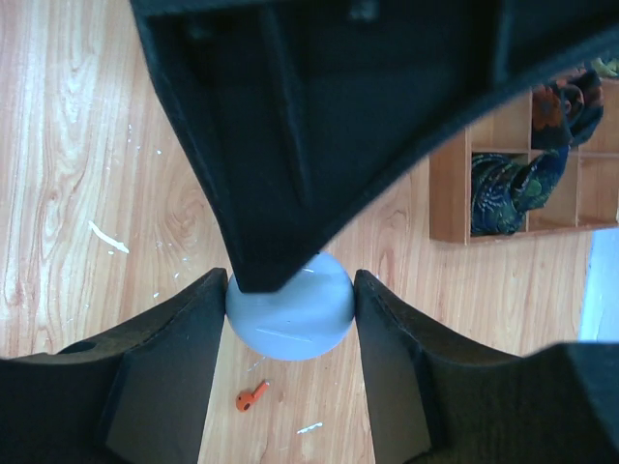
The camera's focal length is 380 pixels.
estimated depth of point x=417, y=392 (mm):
67
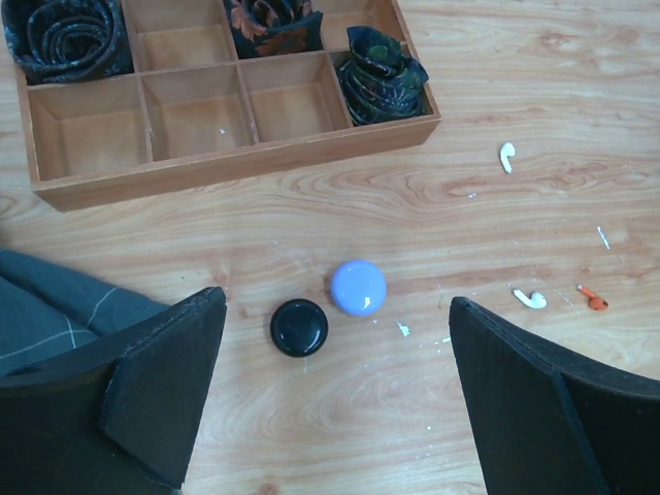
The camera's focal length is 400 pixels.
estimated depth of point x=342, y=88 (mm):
375
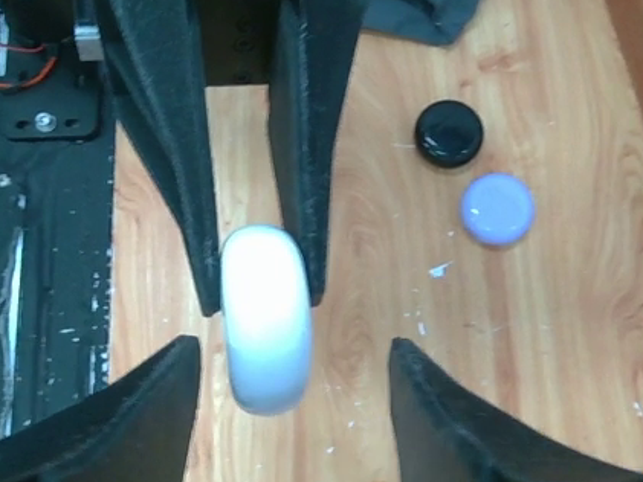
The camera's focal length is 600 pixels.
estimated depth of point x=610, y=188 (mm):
428
